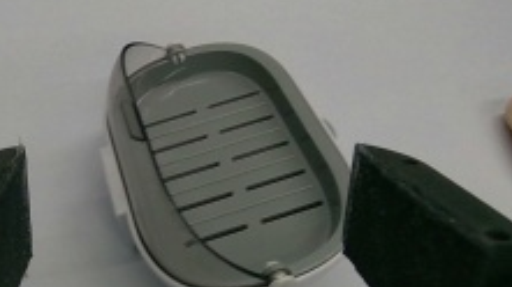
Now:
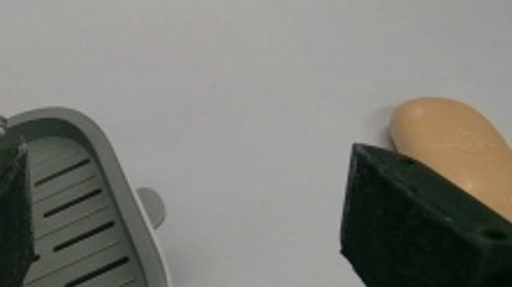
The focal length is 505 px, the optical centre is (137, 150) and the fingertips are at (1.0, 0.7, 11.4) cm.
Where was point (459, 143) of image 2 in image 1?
out of view
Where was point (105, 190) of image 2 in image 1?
[277, 116]
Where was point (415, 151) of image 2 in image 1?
out of view
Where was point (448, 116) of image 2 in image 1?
out of view
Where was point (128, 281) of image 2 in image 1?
[306, 188]
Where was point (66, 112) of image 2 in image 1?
[238, 46]
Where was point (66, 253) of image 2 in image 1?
[244, 162]
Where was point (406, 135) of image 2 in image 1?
out of view
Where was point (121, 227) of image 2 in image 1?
[296, 145]
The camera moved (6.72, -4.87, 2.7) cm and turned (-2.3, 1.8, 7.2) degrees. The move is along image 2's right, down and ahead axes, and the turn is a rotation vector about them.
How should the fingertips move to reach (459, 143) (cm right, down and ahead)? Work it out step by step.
Same point in image 1: out of view, so can't triangulate
Depth by eye ≈ 25.3 cm
Right of the camera ≈ 16.3 cm
Down from the camera ≈ -0.4 cm
From the fingertips = (right, down, depth) − fingertips = (16.3, -0.4, 25.3) − (1.0, 0.7, 11.4) = (15.3, -1.1, 13.9) cm
Is that point where the fingertips would close? no
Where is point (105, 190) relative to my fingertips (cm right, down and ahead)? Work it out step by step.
Same point in image 1: (277, 116)
Lens distortion: small
With the camera's turn undone = (277, 116) rotated by (2.3, -1.8, -7.2) degrees = (254, 80)
Shift in x = 254 − 105 = 149 px
Pixels from centre = 254 − 137 = 117 px
Depth = (focal length × move right − pixels from centre × move ahead) / shift = (505 × 6.72 − 117 × 2.7) / 149 = (3393.6 − 315.9) / 149 = 3077.7 / 149 = 20.7 cm
Right of the camera = (x − centre x) × depth / focal length = (105 − 137) × 20.7 / 505 = -1.3 cm
Down from the camera = (y − centre y) × depth / focal length = (190 − 150) × 20.7 / 505 = 1.6 cm
From the fingertips = (right, down, depth) − fingertips = (-1.3, 1.6, 20.7) − (1.0, 0.7, 11.4) = (-2.3, 0.9, 9.3) cm
Is that point where the fingertips would close? no
